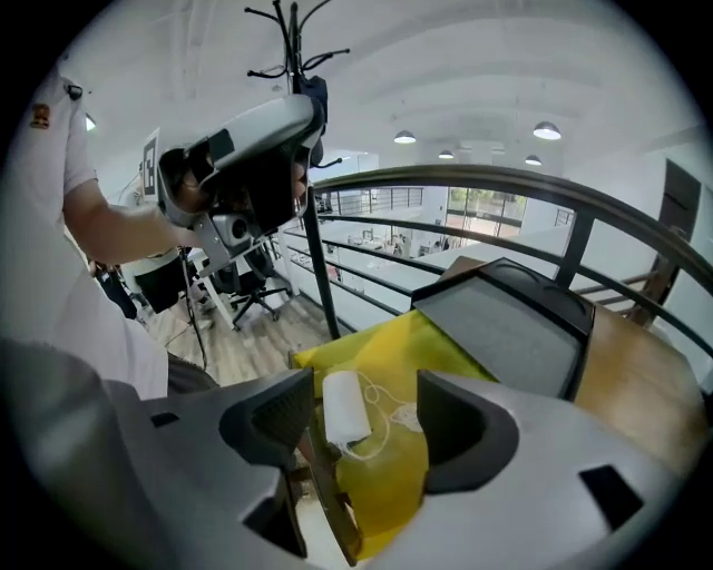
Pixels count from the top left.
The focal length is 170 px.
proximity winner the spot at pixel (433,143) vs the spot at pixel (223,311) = the spot at pixel (223,311)
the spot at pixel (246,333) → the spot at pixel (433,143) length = 25.4 feet
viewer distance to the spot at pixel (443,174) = 1.5 feet
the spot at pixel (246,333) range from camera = 4.4 feet
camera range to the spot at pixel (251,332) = 4.4 feet
